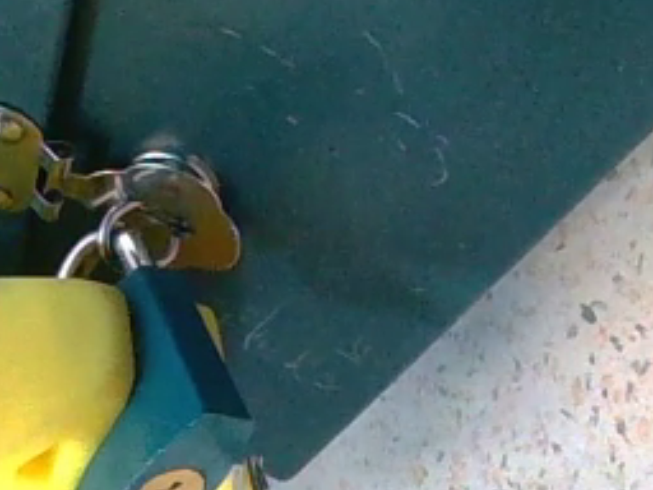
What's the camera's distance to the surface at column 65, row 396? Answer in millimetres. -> Roughly 108 millimetres.
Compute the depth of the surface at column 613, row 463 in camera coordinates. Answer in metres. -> Depth: 0.179 metres.
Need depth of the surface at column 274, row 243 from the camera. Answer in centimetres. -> I'd estimate 13.2 centimetres.
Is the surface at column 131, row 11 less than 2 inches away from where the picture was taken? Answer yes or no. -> No
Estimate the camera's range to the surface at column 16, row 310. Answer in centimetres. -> Close to 11.1 centimetres.
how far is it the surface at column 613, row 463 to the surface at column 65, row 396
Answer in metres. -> ~0.109 metres
